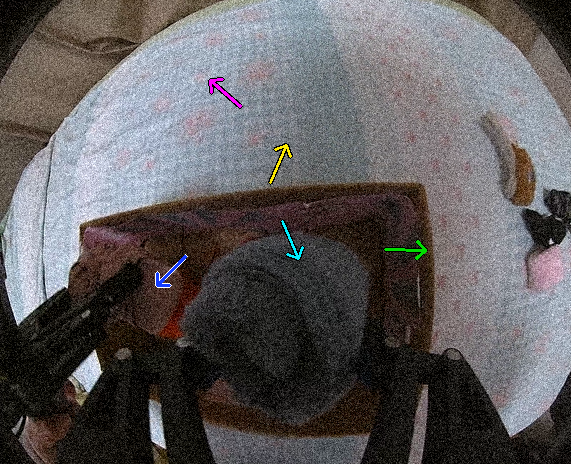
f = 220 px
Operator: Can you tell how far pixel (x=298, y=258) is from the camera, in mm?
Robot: 86 mm
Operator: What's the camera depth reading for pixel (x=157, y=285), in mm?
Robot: 153 mm
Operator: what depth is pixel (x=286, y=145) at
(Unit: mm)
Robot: 214 mm
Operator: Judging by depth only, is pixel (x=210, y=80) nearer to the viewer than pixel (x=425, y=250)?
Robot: no
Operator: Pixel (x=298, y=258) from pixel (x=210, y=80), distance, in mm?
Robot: 304 mm
